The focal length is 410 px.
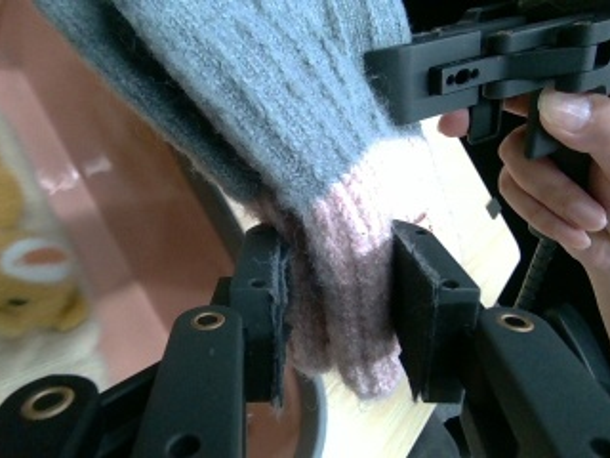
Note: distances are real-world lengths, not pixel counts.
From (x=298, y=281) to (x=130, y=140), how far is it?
0.437 ft

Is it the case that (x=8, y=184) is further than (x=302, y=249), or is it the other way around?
(x=8, y=184)

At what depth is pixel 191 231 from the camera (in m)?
0.185

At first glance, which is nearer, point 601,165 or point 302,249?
point 302,249

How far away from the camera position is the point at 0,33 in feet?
0.679

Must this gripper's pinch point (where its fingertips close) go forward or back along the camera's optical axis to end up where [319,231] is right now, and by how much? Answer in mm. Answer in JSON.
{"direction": "back", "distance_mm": 26}

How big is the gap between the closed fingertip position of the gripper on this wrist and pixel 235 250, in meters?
0.071

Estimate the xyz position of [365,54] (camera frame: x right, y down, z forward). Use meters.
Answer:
(0.015, -0.045, 0.105)

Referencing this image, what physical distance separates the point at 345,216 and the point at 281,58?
0.036 meters

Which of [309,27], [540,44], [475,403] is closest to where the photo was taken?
[475,403]

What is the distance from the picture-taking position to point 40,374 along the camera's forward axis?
14.8 centimetres

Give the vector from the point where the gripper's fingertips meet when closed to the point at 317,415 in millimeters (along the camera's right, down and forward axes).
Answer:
(-4, 68, 52)

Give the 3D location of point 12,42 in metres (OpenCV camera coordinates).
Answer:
(-0.152, -0.097, 0.210)

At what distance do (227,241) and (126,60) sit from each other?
0.108 metres

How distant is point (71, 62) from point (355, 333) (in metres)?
0.192

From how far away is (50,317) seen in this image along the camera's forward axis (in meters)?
0.154

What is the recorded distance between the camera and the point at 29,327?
5.82 inches

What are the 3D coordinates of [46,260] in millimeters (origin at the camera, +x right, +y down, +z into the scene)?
(-97, 12, 152)

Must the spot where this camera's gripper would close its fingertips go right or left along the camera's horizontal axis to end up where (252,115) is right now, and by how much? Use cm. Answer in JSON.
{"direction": "left", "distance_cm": 1.9}

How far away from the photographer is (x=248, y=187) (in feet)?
0.298

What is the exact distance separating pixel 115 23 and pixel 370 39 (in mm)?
63

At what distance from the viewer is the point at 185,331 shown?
6.5 cm

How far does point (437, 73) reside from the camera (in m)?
0.126

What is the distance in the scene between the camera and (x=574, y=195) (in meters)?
0.191

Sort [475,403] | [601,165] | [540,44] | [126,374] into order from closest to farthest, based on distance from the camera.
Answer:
[475,403], [540,44], [601,165], [126,374]

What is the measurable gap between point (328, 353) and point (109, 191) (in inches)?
6.59

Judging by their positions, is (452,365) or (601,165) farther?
(601,165)
